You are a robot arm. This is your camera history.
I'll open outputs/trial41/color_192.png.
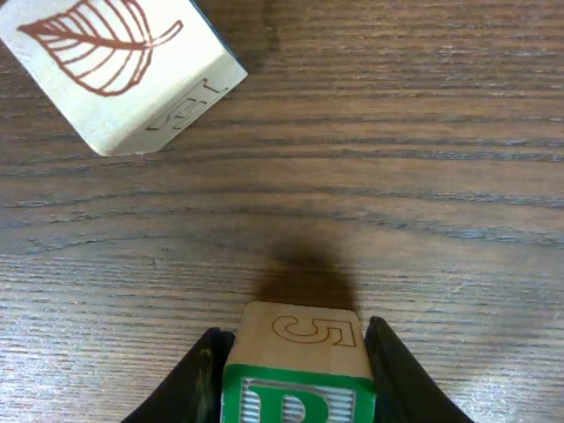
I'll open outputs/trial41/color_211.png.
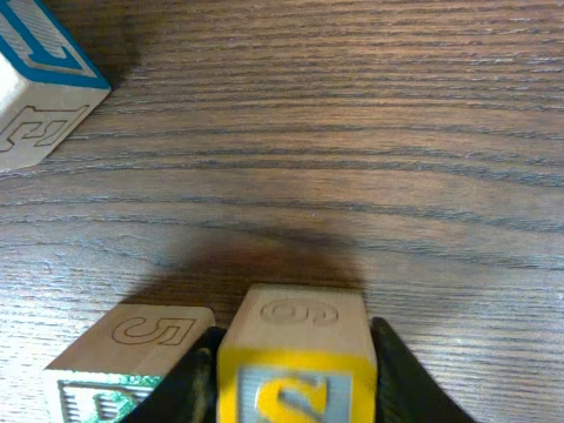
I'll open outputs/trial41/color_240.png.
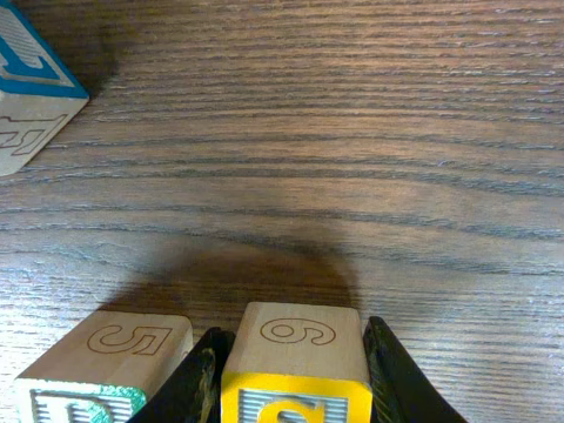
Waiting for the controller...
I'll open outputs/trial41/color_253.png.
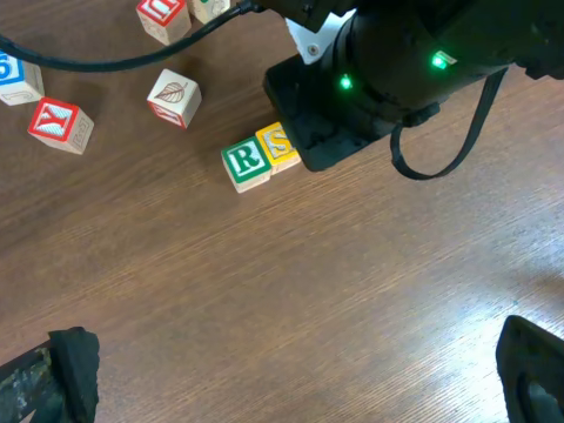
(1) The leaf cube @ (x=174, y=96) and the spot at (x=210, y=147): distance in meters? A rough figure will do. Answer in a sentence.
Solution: The leaf cube @ (x=174, y=96) and the spot at (x=210, y=147) sit about 0.05 m from each other.
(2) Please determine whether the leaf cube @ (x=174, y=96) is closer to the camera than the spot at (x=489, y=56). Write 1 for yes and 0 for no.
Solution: 0
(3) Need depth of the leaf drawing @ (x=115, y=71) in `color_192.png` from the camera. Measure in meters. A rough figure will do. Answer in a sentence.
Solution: The estimated depth of the leaf drawing @ (x=115, y=71) in `color_192.png` from the camera is 0.07 m.
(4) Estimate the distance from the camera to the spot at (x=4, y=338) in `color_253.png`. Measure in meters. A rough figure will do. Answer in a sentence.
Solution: Seen from the camera, the spot at (x=4, y=338) in `color_253.png` lies at a depth of 0.29 m.
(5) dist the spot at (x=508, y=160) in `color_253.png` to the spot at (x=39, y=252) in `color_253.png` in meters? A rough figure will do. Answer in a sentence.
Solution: The distance of the spot at (x=508, y=160) in `color_253.png` from the spot at (x=39, y=252) in `color_253.png` is about 0.41 m.
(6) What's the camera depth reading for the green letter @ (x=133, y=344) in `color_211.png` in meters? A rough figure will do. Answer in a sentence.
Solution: From where the picture was taken, the green letter @ (x=133, y=344) in `color_211.png` is about 0.09 m away.
